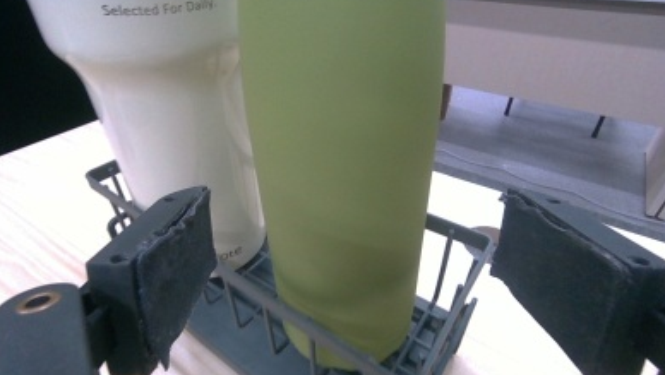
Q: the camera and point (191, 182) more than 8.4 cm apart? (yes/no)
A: yes
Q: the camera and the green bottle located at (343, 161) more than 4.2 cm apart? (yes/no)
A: yes
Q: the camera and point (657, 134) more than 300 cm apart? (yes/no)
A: no
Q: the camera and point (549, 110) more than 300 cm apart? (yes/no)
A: no
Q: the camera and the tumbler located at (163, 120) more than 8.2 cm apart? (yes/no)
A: yes
